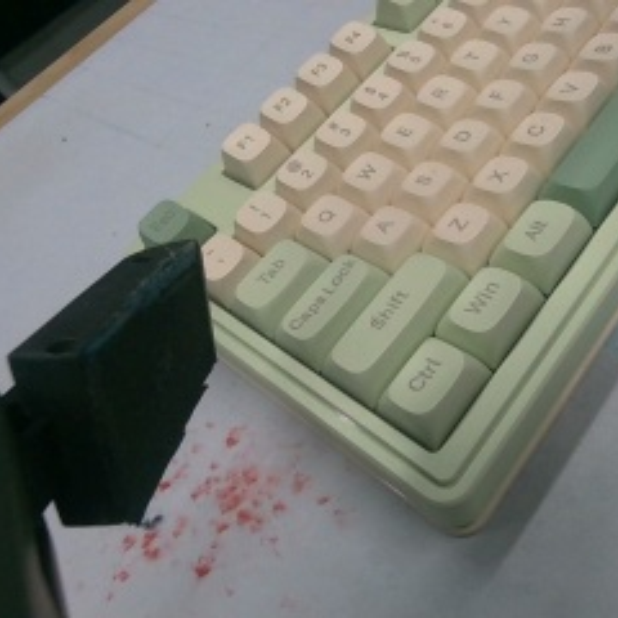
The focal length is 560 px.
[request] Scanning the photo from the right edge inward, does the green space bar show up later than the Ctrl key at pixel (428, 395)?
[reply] No
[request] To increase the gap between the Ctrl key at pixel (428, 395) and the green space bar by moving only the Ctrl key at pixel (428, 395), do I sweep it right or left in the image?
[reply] Left
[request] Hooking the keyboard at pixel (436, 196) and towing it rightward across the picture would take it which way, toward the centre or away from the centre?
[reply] Away from the centre
